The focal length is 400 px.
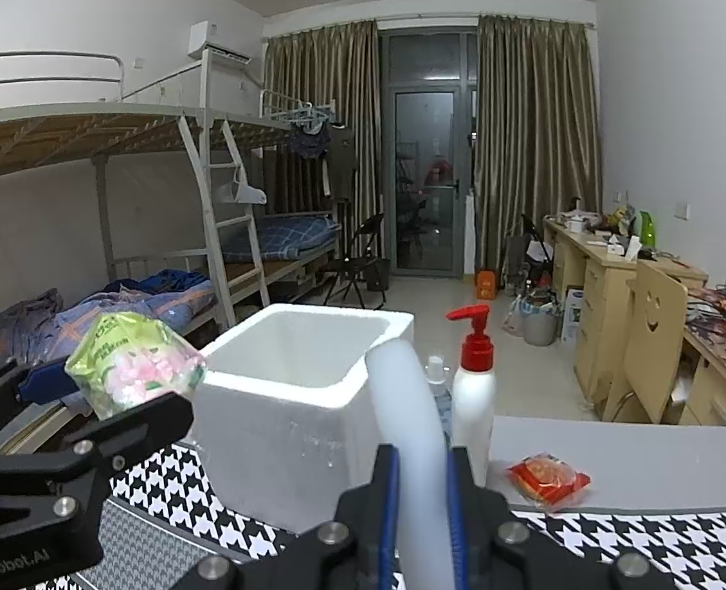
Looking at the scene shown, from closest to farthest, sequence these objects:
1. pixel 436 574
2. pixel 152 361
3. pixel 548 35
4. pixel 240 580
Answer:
pixel 240 580 < pixel 436 574 < pixel 152 361 < pixel 548 35

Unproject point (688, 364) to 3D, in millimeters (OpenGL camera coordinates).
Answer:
(875, -157, -789)

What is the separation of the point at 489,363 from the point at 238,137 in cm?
297.6

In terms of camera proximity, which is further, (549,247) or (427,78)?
(427,78)

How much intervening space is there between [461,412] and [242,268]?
103.91 inches

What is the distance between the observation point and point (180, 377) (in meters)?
0.141

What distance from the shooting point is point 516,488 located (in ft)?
1.147

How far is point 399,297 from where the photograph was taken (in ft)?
11.468

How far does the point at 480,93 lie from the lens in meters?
3.274

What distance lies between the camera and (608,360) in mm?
1573

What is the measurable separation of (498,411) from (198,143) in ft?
7.224

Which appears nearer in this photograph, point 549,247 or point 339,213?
point 549,247

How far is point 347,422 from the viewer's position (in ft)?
0.833

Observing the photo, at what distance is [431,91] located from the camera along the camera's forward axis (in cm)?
356.4

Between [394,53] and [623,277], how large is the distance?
3.299 meters

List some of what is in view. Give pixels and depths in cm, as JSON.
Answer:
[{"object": "grey table", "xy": [646, 459], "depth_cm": 35.1}, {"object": "houndstooth mat", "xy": [678, 549], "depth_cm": 22.0}, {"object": "white pump bottle", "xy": [476, 388], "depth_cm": 30.0}, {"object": "red-orange packet", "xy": [548, 479], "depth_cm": 32.6}]

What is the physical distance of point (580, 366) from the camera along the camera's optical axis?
6.142 ft

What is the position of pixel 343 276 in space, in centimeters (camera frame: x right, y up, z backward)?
(-18.4, 17.5, -375.3)
